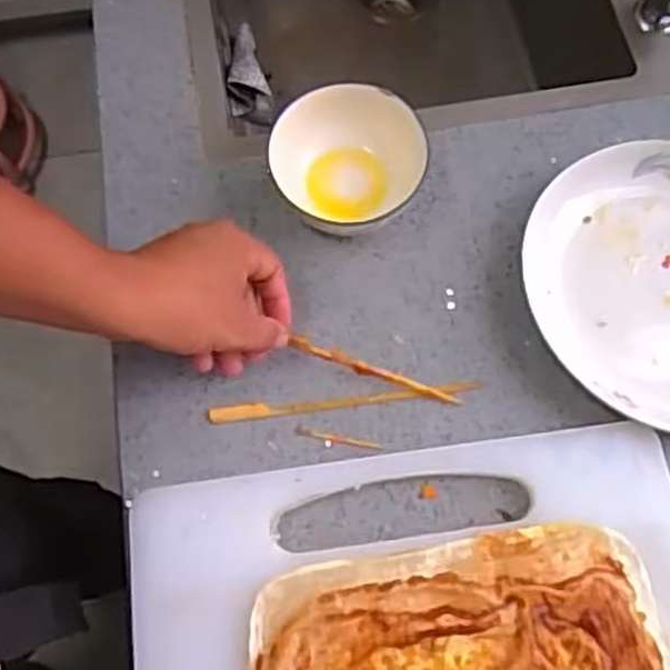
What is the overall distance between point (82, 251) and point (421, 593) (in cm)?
29.4

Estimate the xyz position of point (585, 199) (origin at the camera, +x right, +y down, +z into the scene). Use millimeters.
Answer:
(189, -105, 636)

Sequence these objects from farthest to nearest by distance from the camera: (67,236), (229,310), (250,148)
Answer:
(250,148) → (229,310) → (67,236)

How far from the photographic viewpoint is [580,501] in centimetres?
58.5

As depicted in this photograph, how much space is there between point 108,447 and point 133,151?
773 mm

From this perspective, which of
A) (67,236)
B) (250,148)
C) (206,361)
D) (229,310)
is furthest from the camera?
(250,148)

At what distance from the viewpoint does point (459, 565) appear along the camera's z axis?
0.556 meters

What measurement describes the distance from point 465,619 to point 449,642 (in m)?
0.016

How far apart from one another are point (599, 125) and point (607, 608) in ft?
1.198

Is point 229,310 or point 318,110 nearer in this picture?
point 229,310

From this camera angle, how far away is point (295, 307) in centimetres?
63.2

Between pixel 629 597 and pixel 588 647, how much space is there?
0.130ft

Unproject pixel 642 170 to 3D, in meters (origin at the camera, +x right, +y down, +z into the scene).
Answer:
(0.236, -0.128, 0.643)

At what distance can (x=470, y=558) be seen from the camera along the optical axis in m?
0.558

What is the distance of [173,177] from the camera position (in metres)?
0.663

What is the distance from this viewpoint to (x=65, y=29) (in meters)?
1.610

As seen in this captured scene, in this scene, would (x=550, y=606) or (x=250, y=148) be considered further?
(x=250, y=148)

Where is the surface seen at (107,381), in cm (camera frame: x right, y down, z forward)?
(-36.5, 6.9, 137.0)

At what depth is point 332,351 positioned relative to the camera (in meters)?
0.611

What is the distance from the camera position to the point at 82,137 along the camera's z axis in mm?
1627

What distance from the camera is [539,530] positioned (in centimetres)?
56.3

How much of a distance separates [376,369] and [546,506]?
145 millimetres

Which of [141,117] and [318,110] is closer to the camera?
[318,110]
